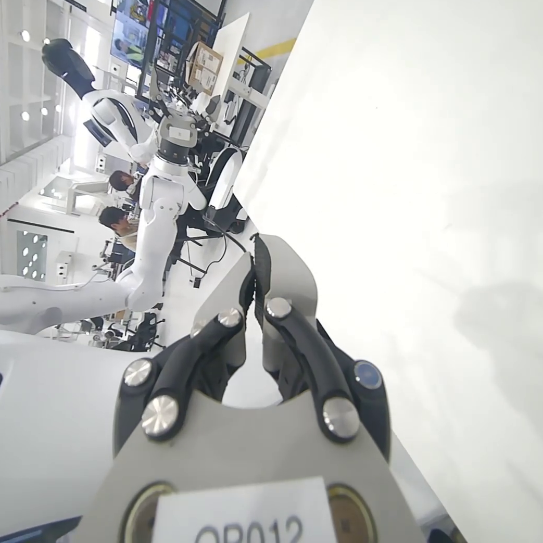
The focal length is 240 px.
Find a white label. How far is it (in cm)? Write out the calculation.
Location: (290, 511)
Opposite edges: (156, 510), (329, 510)
Size in the image = 329 − 156 = 173 px
True size ≈ 3.3 cm
Distance from the camera = focal length × true size ÷ size in the image = 240 × 3.3 ÷ 173 = 4.6 cm
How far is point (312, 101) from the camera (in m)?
0.45
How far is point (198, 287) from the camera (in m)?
3.00
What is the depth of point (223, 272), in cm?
247.7
